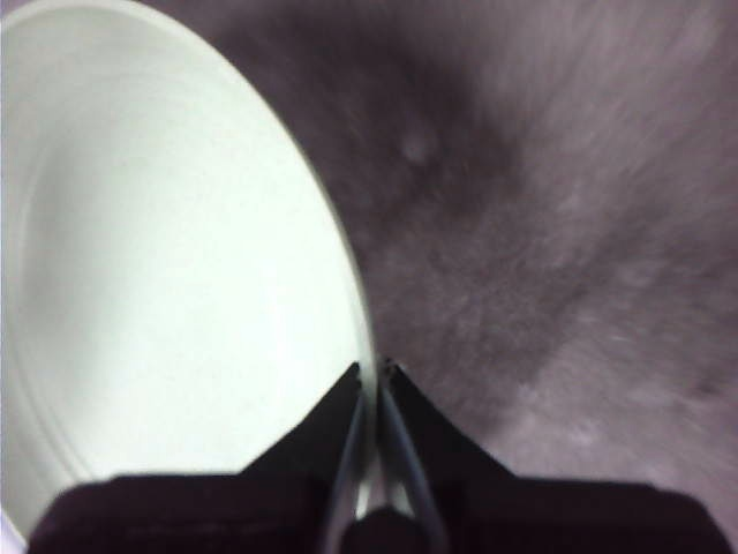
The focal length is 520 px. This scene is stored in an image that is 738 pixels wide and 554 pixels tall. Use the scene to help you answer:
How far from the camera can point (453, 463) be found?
0.084 metres

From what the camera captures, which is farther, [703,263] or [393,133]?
[393,133]

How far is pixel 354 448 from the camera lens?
0.099 metres

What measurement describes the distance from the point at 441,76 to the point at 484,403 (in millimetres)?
118

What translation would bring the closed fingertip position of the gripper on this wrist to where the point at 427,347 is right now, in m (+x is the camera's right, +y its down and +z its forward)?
(0.018, 0.001, 0.061)

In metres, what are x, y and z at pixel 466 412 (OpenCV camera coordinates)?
(0.032, 0.051, 0.192)

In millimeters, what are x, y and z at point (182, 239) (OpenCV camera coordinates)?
(-63, -11, 168)

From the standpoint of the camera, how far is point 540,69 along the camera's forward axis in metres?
0.172

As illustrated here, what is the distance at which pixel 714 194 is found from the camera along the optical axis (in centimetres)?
15.9

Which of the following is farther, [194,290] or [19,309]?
[19,309]

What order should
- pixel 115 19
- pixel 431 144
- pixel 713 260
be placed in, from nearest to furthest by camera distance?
pixel 115 19 → pixel 713 260 → pixel 431 144

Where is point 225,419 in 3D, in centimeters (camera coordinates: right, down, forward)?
(-5.1, 4.8, 17.3)

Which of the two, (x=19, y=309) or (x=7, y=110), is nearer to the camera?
(x=7, y=110)

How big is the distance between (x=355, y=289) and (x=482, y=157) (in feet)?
0.293

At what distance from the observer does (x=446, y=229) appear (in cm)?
18.8

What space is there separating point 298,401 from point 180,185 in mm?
76

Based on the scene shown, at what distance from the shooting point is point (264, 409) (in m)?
0.164

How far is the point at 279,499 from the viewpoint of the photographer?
55mm

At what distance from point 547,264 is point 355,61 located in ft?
0.332

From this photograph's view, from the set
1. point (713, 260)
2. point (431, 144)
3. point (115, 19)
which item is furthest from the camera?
point (431, 144)

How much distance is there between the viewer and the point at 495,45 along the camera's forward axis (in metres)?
0.176

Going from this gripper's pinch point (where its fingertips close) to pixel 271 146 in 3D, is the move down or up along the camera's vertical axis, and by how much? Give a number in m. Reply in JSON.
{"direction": "up", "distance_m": 0.061}

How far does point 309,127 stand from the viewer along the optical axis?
20.2 centimetres

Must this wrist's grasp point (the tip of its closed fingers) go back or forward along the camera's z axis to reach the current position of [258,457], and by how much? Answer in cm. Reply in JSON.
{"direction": "back", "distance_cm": 4.8}

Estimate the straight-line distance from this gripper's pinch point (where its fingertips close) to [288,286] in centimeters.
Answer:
3.8

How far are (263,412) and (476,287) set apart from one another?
0.084 metres

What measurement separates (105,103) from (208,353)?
85mm
